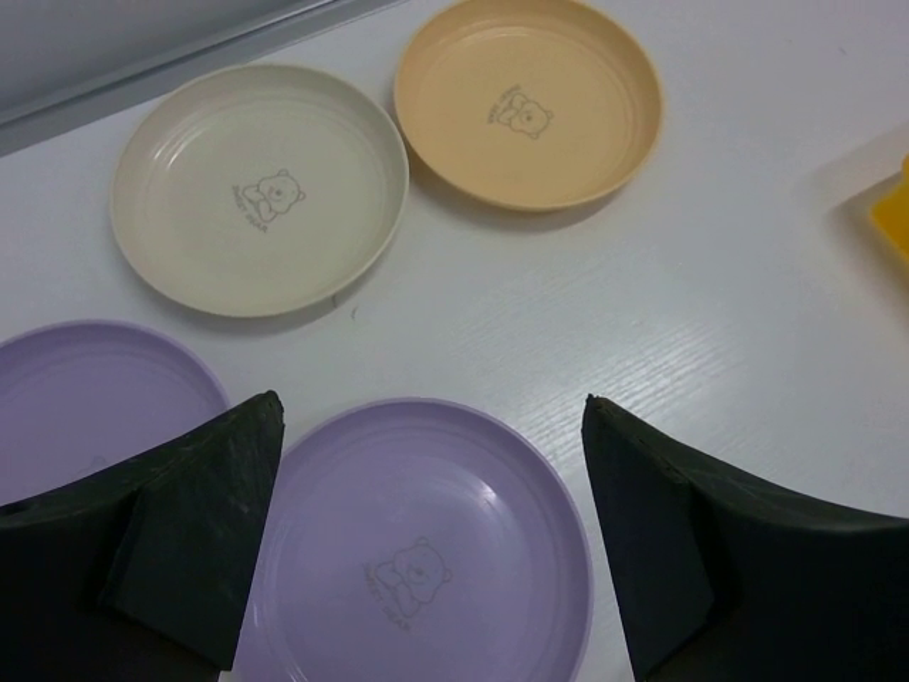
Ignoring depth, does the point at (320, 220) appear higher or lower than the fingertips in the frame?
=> Higher
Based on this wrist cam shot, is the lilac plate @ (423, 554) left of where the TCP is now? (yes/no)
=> Yes
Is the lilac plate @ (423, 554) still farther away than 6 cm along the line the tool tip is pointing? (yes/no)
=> No
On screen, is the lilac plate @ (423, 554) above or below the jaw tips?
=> Below
